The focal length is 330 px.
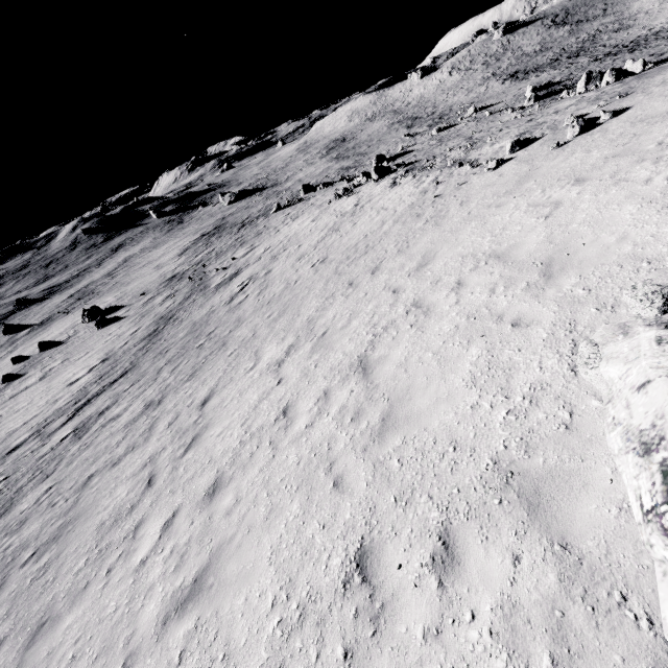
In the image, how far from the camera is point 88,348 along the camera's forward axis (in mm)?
23203

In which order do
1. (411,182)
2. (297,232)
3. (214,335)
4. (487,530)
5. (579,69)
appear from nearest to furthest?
(487,530), (214,335), (411,182), (297,232), (579,69)

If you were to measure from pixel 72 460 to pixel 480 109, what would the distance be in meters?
59.0

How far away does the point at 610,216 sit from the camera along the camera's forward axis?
261 inches

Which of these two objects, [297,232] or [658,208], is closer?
[658,208]

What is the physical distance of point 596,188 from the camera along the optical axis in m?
7.68

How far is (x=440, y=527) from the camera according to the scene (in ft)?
13.7

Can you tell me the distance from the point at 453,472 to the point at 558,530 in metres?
1.36

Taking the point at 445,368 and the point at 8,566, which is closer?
the point at 445,368

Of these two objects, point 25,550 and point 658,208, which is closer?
point 658,208

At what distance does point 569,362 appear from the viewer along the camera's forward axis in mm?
4766

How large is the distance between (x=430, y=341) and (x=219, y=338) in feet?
33.6

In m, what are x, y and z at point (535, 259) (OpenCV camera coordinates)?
(4.25, -1.57, 7.03)

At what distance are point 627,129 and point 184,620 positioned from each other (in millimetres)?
15188

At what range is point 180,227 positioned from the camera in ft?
234

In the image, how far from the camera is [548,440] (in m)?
4.16

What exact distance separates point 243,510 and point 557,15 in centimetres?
11955

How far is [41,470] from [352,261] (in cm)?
1395

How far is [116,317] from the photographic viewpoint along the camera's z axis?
2806 cm

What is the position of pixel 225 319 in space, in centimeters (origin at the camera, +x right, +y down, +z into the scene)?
(-522, -68, 1614)

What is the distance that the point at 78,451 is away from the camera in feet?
39.3

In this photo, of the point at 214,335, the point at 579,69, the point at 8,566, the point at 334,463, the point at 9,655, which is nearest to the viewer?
the point at 334,463

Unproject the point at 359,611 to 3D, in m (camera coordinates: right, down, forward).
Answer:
(0.30, 3.29, 3.97)
